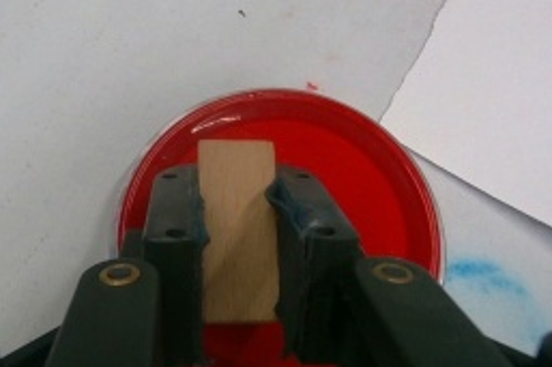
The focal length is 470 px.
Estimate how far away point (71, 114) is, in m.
0.134
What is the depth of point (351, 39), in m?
0.140
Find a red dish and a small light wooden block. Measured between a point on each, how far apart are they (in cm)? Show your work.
Red dish: at (329, 142), depth ≈ 11.9 cm
Small light wooden block: at (235, 162), depth ≈ 10.2 cm
Gap in the image plane ≈ 2.6 cm
Depth gap = 11.9 - 10.2 = 1.7 cm
Straight-line distance = √(gap in the image plane² + depth gap²) = √(2.6² + 1.7²) = 3.1 cm
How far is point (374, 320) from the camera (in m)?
0.070
